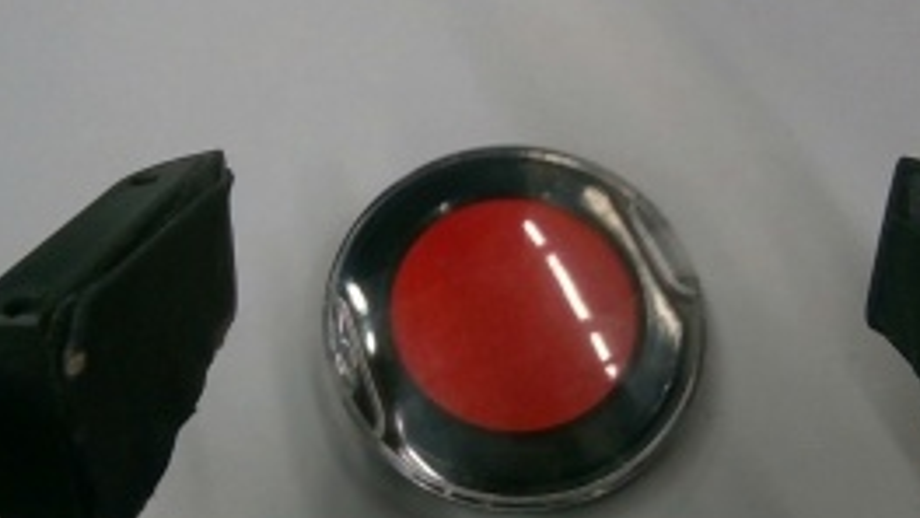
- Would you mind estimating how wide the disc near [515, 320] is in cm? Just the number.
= 6.0
